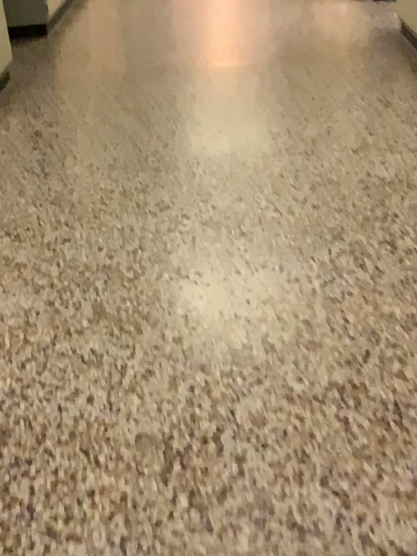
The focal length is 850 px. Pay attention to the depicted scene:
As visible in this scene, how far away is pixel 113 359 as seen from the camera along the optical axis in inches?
104

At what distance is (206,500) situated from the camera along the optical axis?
2.09m

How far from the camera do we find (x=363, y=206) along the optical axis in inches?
137

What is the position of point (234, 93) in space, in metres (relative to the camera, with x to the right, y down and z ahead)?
(0.15, -1.07, 4.91)

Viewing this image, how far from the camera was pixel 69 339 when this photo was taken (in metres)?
2.75

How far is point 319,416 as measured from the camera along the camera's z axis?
7.66 ft

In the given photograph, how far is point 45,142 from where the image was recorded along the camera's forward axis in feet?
14.5

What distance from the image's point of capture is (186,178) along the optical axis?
12.7ft

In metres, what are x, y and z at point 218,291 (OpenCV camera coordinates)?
(0.03, 0.04, 2.96)

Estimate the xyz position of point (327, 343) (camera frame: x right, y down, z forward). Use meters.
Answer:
(0.36, 0.20, 2.63)

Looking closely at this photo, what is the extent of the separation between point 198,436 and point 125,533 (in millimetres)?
368

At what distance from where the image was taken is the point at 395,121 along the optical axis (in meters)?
4.35

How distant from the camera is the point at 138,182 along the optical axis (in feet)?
12.6
